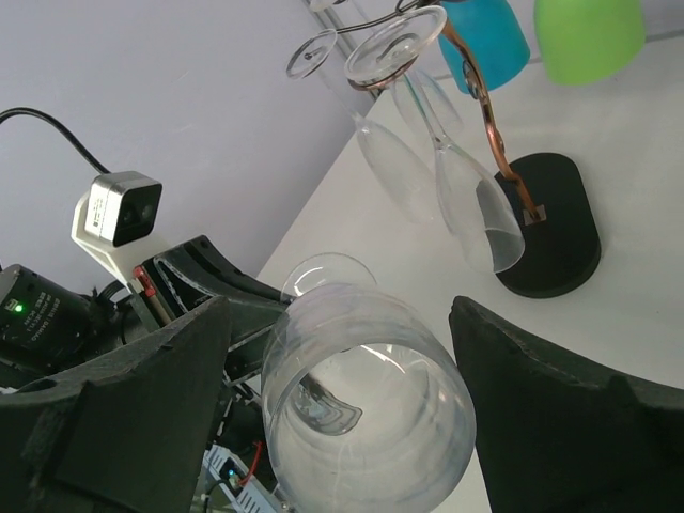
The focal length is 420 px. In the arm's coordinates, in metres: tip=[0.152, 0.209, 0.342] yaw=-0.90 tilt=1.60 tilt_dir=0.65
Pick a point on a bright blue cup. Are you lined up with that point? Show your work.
Bright blue cup: pixel (485, 24)
Where the gripper would land if lowered vertically: (564, 482)
Error right in the image ≈ 0.096 m (measured in the arm's xy plane; from this camera angle, the point appears left of the landing spot)
Error up in the image ≈ 0.358 m
Image right, in the arm's axes = (cos(yaw), sin(yaw)) = (cos(-0.90), sin(-0.90)) = (0.622, -0.783)
Image up, in the arm's axes = (-sin(yaw), cos(yaw)) = (0.783, 0.622)
Move = error right × image right + error up × image up = 0.096 × (0.622, -0.783) + 0.358 × (0.783, 0.622) = (0.340, 0.148) m
Goal = tip + move = (0.152, 0.209) + (0.340, 0.148) = (0.492, 0.357) m
Length of the move = √(0.340² + 0.148²) = 0.371 m
Lined up (within 0.02 m)? 0.371 ≥ 0.02, so no
